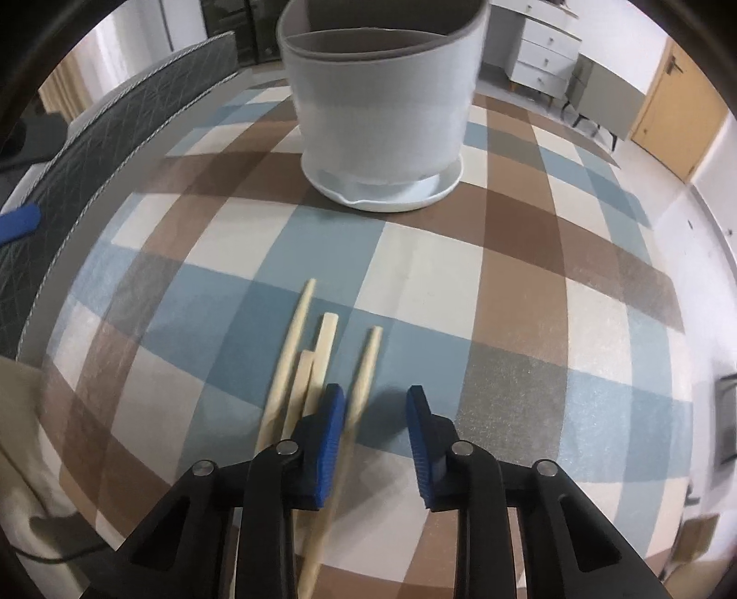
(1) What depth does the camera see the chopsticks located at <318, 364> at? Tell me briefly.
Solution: Roughly 5.1 inches.
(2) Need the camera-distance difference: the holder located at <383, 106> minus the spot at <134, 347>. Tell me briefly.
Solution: -1.3 inches.
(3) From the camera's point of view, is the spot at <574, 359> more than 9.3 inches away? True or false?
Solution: false
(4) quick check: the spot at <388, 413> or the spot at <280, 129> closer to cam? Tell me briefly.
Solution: The nearer one is the spot at <388, 413>.
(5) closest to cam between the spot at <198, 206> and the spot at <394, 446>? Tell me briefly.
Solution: The closer one is the spot at <394, 446>.
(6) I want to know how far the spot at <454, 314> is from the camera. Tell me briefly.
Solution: Roughly 5.8 inches.
